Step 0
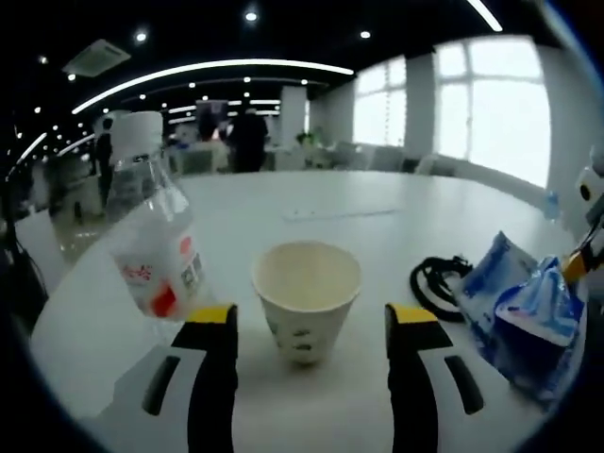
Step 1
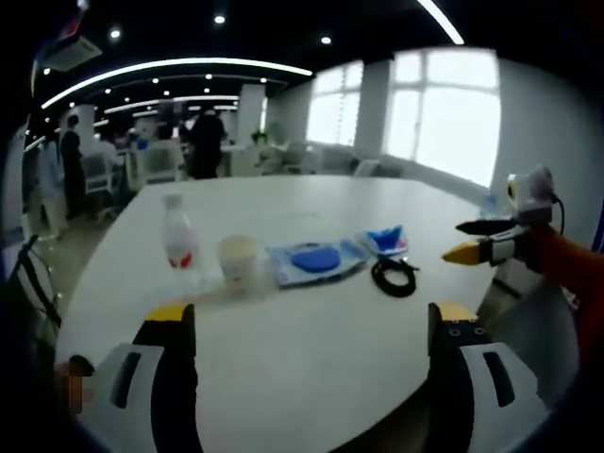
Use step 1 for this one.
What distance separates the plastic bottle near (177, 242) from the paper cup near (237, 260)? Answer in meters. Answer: 0.1
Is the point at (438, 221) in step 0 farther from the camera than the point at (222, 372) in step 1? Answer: yes
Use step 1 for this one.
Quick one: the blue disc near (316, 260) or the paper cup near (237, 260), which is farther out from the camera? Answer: blue disc
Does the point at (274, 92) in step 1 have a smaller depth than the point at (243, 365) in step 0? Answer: no
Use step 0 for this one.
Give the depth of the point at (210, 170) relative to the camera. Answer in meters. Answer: 2.1
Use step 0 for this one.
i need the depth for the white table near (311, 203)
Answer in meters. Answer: 0.5
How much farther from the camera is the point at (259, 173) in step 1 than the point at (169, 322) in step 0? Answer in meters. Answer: 3.2
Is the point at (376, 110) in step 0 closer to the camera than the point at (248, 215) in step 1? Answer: no
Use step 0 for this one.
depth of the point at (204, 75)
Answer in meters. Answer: 3.4
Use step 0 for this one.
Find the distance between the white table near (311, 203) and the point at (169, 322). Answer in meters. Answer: 0.4
